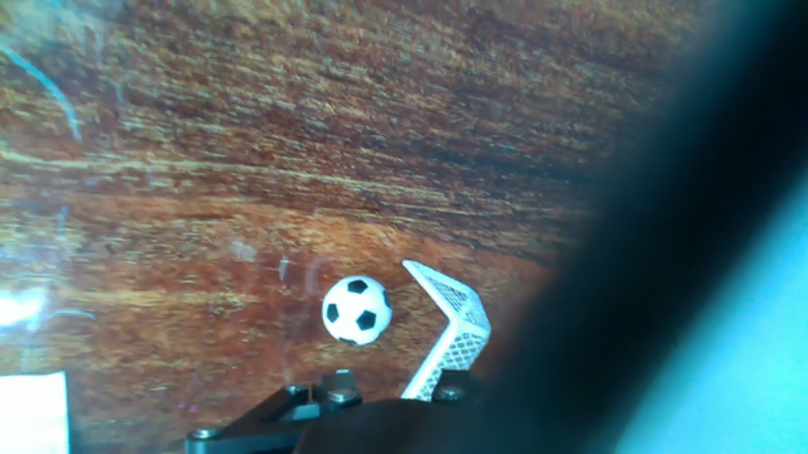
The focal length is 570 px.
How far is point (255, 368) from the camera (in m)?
0.309
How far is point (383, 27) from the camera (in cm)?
26.3
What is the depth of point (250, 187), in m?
0.267
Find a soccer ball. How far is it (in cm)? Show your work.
Pixel: (357, 313)
Opposite edges: (322, 310), (390, 310)
Size in pixels = 390 - 322 = 68 px
Real size ≈ 3.5 cm
Depth = focal length * real size / size in pixels = 570 * 3.5 / 68 = 29.3 cm
